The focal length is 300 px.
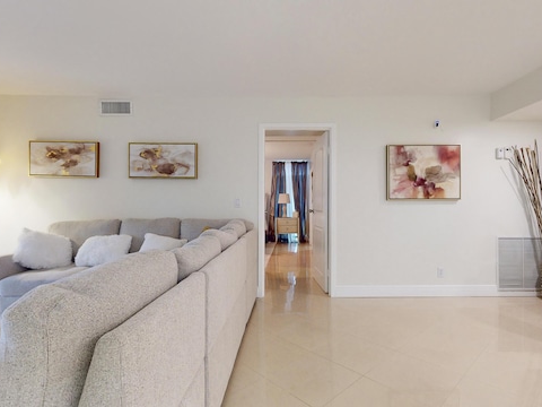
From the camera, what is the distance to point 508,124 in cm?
342

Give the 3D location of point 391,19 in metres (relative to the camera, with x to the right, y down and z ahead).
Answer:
(0.84, -1.27, 2.03)

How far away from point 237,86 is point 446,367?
316 centimetres

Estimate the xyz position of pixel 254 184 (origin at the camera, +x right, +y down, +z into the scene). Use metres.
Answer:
(-0.18, -0.22, 3.65)

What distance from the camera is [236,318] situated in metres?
2.23

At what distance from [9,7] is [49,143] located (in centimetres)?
195

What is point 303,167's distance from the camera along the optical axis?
27.9 ft

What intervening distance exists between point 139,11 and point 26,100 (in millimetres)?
2606

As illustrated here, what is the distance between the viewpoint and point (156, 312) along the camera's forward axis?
95 centimetres

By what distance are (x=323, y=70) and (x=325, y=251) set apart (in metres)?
2.06

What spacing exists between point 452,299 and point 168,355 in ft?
11.4

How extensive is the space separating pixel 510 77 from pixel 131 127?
13.8 feet

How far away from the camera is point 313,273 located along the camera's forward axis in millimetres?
4567

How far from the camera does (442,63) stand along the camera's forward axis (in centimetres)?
265

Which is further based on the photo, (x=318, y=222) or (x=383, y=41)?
(x=318, y=222)

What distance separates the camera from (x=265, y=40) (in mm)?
2356

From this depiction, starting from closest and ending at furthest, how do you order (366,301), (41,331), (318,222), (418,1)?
1. (41,331)
2. (418,1)
3. (366,301)
4. (318,222)

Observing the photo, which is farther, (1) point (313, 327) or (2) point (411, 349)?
(1) point (313, 327)

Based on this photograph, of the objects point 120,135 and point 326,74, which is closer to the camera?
point 326,74

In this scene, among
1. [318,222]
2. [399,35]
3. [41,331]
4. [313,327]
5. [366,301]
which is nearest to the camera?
[41,331]

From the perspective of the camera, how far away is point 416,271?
3517 mm

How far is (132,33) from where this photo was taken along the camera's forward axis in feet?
7.67

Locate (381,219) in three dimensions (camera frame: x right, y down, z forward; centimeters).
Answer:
(134, 20, 356)
